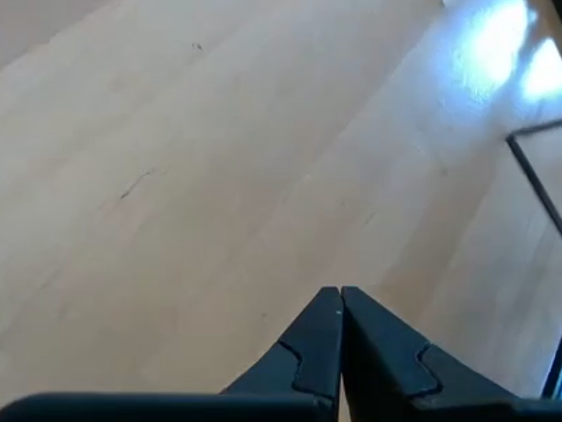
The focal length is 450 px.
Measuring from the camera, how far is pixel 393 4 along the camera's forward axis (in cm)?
35.5

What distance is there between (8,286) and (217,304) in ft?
0.326

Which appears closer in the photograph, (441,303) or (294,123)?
(294,123)

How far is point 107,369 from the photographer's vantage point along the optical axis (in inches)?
8.29

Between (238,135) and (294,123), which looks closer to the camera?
(238,135)

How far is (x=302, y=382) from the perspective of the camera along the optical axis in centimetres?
6.0

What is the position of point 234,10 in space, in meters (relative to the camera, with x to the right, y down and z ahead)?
(-0.028, -0.121, 0.274)

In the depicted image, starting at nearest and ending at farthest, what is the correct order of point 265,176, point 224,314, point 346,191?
point 224,314
point 265,176
point 346,191

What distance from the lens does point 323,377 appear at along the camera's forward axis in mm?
61

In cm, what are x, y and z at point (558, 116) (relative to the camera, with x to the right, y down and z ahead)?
(31.3, -10.7, 49.2)

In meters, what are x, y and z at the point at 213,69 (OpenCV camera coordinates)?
(-0.039, -0.081, 0.261)

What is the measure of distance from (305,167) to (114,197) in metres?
0.120

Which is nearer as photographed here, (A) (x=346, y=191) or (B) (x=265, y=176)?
(B) (x=265, y=176)

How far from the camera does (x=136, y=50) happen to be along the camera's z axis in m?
0.238

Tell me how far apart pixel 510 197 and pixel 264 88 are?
276mm

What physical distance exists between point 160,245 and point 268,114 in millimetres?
106

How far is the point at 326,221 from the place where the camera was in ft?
0.961

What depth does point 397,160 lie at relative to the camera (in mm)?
336

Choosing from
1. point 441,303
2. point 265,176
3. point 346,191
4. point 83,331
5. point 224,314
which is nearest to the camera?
point 83,331

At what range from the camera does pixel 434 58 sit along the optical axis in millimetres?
377

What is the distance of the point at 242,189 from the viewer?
0.262 m

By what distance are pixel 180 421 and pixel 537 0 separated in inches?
23.64

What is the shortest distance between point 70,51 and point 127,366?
155mm
